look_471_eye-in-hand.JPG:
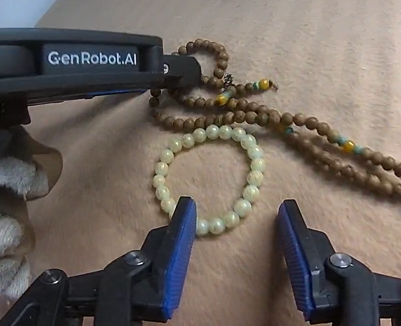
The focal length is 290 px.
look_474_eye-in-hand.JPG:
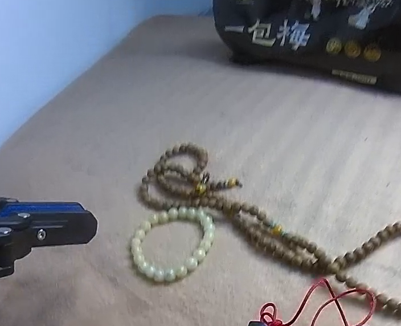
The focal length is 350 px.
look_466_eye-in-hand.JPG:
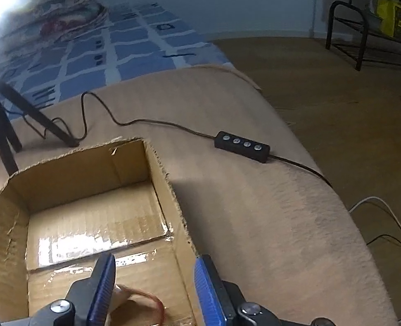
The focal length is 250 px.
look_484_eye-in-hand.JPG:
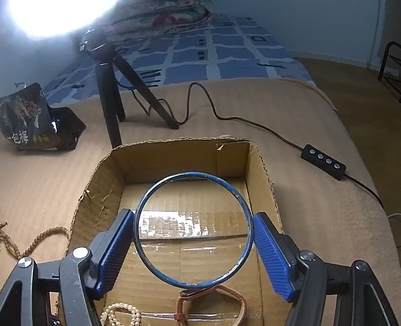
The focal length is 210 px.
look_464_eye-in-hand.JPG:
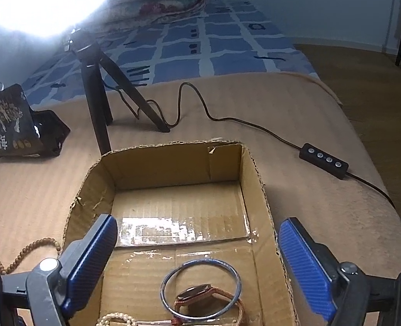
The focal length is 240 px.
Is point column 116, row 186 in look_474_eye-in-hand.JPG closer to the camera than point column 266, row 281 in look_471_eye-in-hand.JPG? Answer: nope
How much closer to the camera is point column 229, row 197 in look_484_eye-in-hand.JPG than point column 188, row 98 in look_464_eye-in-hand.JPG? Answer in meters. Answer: 0.192 metres
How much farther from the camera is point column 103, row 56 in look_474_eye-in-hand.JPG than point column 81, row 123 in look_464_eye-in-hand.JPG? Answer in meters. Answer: 0.173 metres
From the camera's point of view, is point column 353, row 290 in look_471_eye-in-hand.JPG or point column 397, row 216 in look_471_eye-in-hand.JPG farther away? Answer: point column 397, row 216 in look_471_eye-in-hand.JPG
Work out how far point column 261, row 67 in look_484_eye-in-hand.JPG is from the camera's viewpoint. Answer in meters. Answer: approximately 0.499 metres
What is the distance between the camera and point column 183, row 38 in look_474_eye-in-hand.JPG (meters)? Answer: approximately 0.542 metres
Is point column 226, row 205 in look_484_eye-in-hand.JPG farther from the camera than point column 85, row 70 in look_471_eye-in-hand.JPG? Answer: yep
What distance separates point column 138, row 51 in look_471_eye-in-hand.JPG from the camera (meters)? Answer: approximately 0.099 metres
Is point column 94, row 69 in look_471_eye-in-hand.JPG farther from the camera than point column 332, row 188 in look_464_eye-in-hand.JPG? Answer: nope
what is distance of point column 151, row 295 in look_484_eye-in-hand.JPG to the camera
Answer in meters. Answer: approximately 0.166 metres
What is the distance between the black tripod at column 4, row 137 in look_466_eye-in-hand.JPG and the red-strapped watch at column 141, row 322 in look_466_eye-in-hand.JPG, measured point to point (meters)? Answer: approximately 0.266 metres
